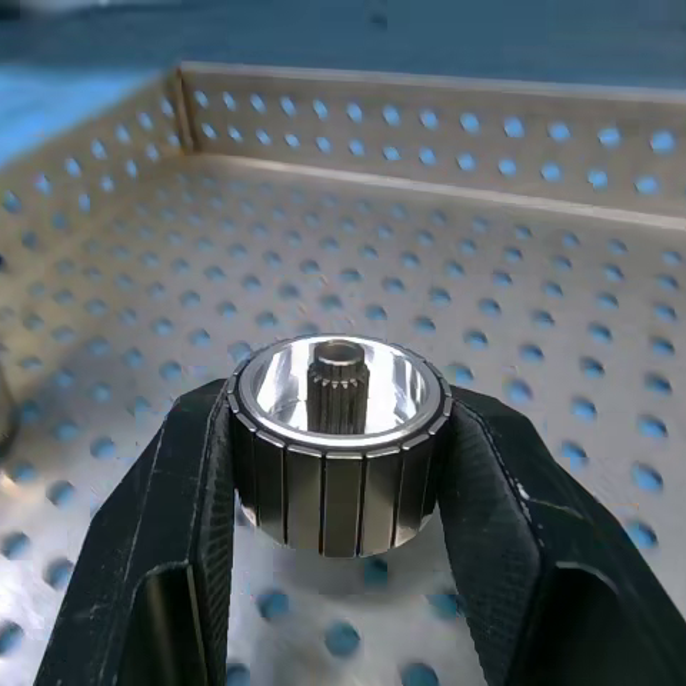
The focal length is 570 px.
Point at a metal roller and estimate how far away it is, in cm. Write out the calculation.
Location: (340, 418)
Edge pixels: (339, 337), (339, 556)
Apparent size = 556 - 337 = 219 px
Physical size ≈ 3.4 cm
Distance = focal length · physical size / apparent size = 570 · 3.4 / 219 = 8.8 cm
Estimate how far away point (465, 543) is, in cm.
7.8
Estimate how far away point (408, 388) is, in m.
0.095
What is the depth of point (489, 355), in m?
0.152
